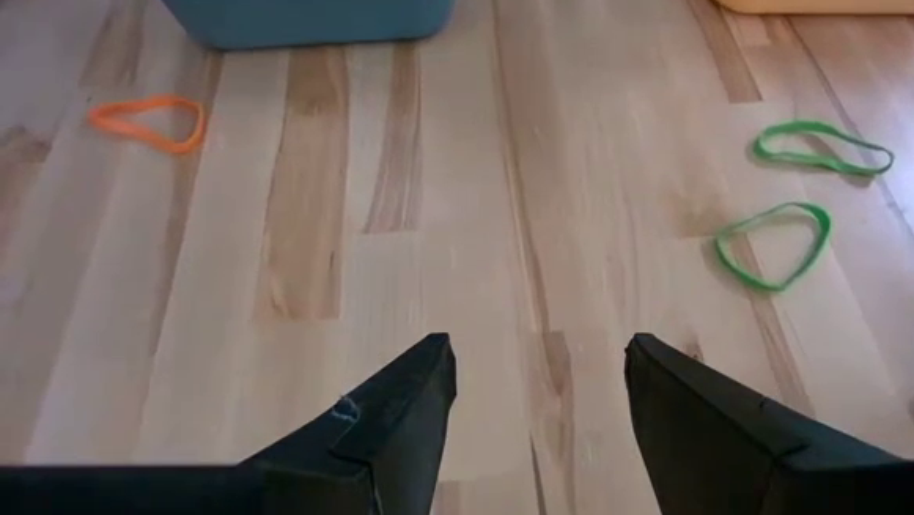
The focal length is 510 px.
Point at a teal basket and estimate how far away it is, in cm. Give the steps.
Position in the image: (235, 21)
Endpoints: (180, 20), (445, 20)
Size in the image = 445 − 180 = 265 px
Actual size ≈ 16.6 cm
Distance = focal length × actual size ÷ size in the image = 510 × 16.6 ÷ 265 = 31.9 cm
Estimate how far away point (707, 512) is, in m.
0.07
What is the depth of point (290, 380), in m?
0.24
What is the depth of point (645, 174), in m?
0.30
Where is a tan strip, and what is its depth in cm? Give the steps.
Position in the image: (301, 254)
Endpoints: (272, 180), (344, 185)
Size in the image = √((344 − 272)² + (185 − 180)²) = 72 px
Actual size ≈ 4.2 cm
Distance = focal length × actual size ÷ size in the image = 510 × 4.2 ÷ 72 = 29.8 cm
